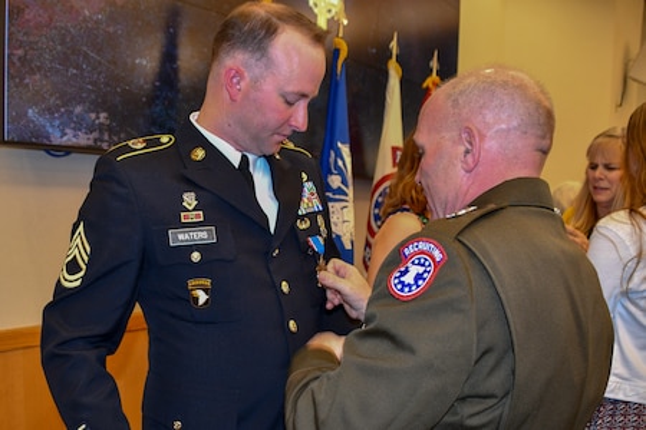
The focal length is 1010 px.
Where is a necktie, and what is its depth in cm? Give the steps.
Position in the image: (260, 185)
Opposite edges: (244, 154), (273, 231)
Span in the image = sqrt((273 - 244)^2 + (231 - 154)^2) = 82 px
Actual span ≈ 14.0 cm
Distance = focal length * actual span / span in the image = 1010 * 14.0 / 82 = 172.4 cm
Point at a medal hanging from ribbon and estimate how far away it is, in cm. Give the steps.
Position in the image: (319, 250)
Opposite edges: (315, 237), (323, 270)
Span in the image = sqrt((323 - 315)^2 + (270 - 237)^2) = 34 px
Actual span ≈ 5.8 cm
Distance = focal length * actual span / span in the image = 1010 * 5.8 / 34 = 172.3 cm
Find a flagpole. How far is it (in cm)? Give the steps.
Position in the image: (386, 149)
Opposite edges: (366, 267), (395, 32)
Span in the image = sqrt((395 - 366)^2 + (267 - 32)^2) = 237 px
Actual span ≈ 75.5 cm
Distance = focal length * actual span / span in the image = 1010 * 75.5 / 237 = 321.8 cm
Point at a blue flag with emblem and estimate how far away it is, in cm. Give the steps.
Position in the image: (338, 155)
Opposite edges: (335, 37), (346, 261)
Span in the image = sqrt((346 - 335)^2 + (261 - 37)^2) = 224 px
Actual span ≈ 65.4 cm
Distance = focal length * actual span / span in the image = 1010 * 65.4 / 224 = 294.9 cm
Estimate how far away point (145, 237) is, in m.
1.568
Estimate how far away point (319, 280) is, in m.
1.676
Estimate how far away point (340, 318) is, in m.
1.752
